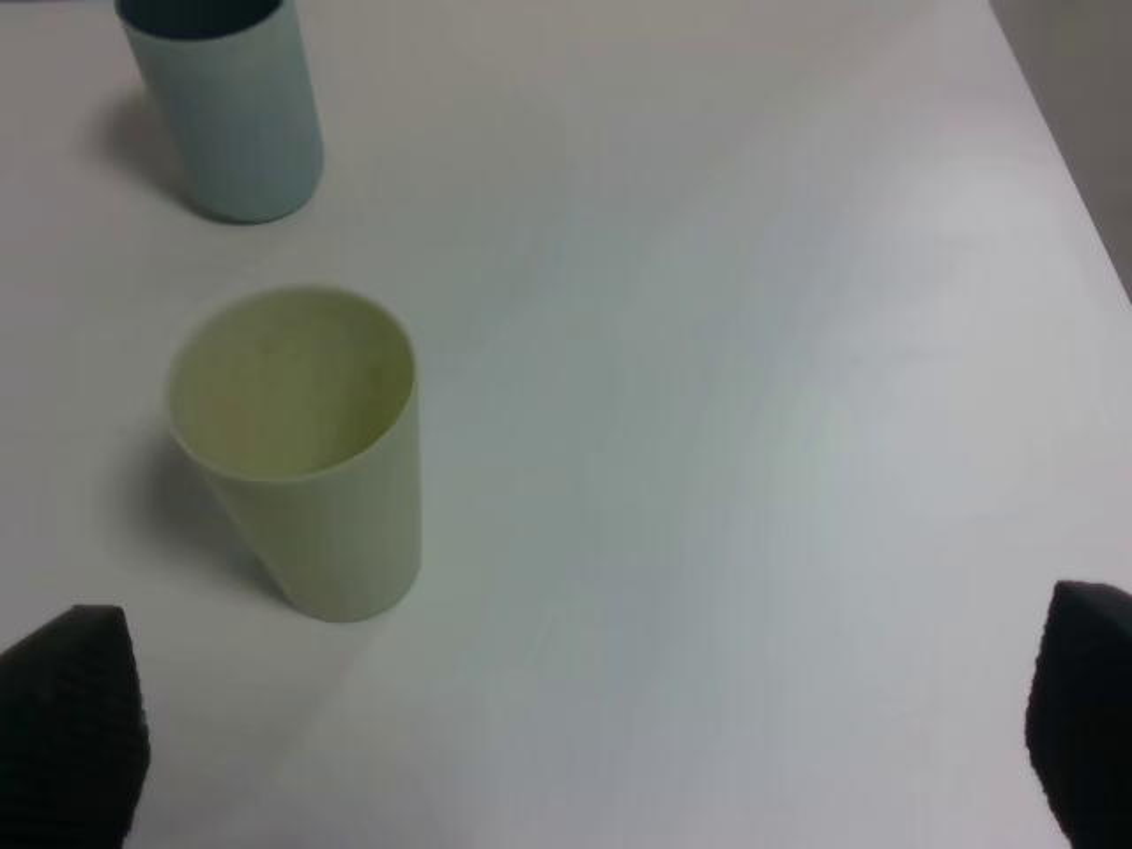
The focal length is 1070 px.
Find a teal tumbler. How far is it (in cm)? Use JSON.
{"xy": [227, 105], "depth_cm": 44.8}
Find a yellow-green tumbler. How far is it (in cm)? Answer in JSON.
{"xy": [312, 451], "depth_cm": 38.8}
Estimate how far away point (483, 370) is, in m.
0.472
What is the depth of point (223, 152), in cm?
47.2
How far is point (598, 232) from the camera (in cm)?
52.5
